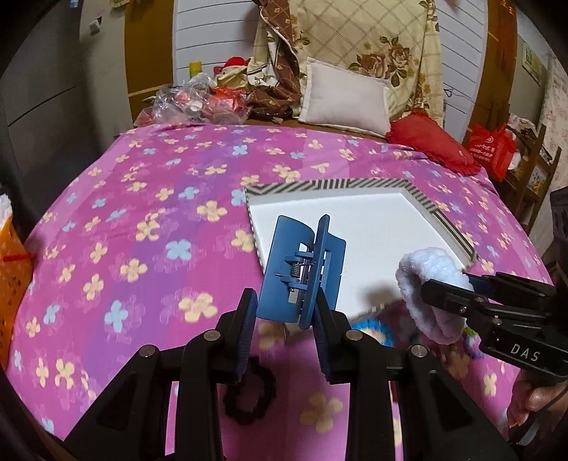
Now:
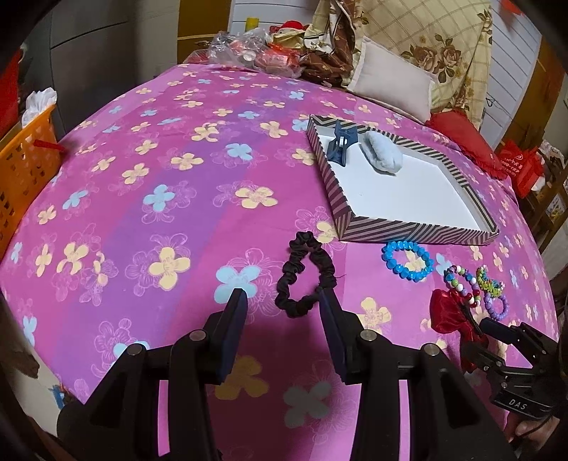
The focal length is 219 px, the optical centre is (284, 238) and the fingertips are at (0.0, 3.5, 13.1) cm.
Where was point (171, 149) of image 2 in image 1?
[119, 255]
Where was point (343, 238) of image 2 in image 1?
[284, 342]
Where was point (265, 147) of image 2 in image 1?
[204, 237]
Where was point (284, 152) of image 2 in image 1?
[222, 240]
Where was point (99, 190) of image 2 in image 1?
[68, 306]
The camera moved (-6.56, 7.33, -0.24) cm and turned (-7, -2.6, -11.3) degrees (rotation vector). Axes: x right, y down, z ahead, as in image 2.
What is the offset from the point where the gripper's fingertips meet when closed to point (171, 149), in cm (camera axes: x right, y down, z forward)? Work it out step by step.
Same point in image 1: (119, 255)
Lens distortion: too large to triangulate
Estimated depth ≈ 26.2 cm
Right of the camera ≈ -15.9 cm
Down from the camera ≈ -12.5 cm
Offset = (right, down, depth) - fingertips = (-15.9, -12.5, 26.2) - (0.0, 3.5, 13.1) = (-15.9, -16.0, 13.1) cm
Between the fingers? no
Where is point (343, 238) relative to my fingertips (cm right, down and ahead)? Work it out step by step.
Same point in image 1: (284, 342)
Lens distortion: too large to triangulate
Estimated depth ≈ 20.8 cm
Right of the camera ≈ 5.8 cm
Down from the camera ≈ 0.1 cm
Offset = (right, down, depth) - fingertips = (5.8, 0.1, 20.8) - (0.0, 3.5, 13.1) = (5.8, -3.4, 7.7) cm
Between the fingers? no
